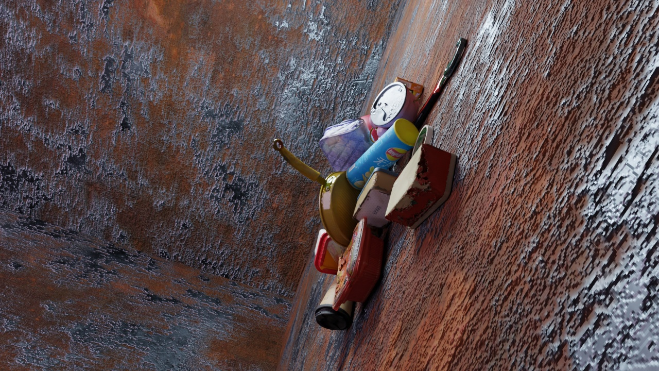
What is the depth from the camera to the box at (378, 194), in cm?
105.2
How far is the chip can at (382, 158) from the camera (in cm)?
111.8
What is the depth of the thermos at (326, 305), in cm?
119.5
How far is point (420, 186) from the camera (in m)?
0.766
